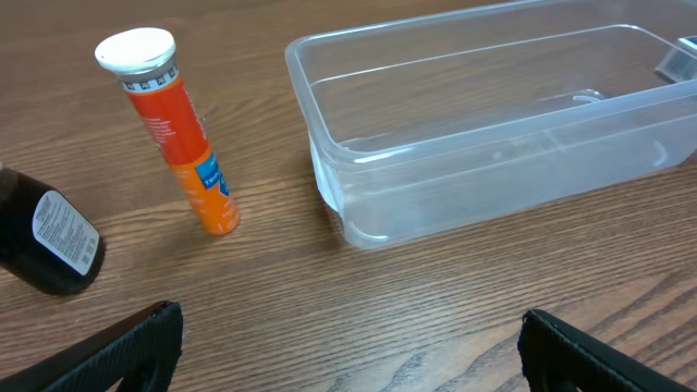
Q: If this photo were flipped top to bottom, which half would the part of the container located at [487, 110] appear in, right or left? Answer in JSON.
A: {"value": "right"}
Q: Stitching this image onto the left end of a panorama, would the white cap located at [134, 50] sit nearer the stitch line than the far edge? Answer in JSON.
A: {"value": "no"}
